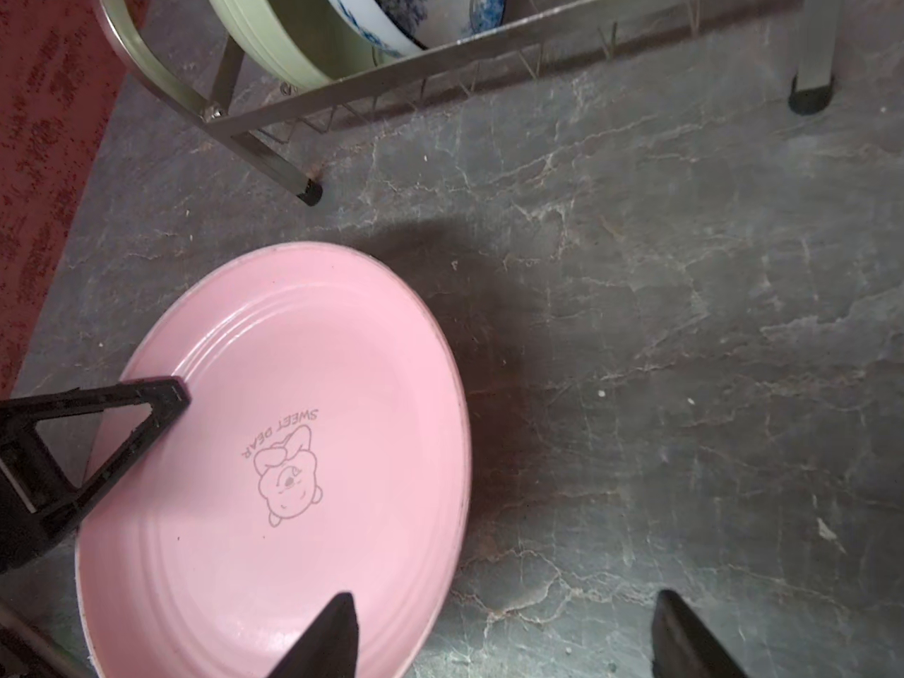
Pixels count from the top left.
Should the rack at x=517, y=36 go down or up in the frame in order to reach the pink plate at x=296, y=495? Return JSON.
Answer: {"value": "down"}
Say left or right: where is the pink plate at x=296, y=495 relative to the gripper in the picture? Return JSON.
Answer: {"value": "left"}
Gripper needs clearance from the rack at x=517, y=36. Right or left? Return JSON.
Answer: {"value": "left"}
